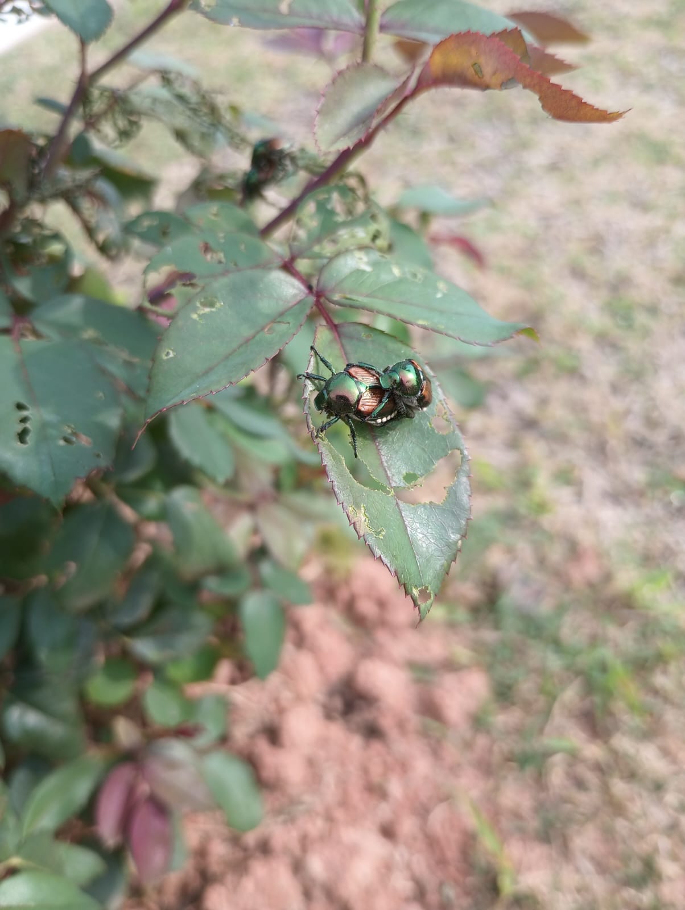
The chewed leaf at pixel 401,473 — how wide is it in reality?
1.9 centimetres
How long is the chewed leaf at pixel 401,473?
4.0 centimetres
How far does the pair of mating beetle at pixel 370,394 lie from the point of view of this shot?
15.2 centimetres
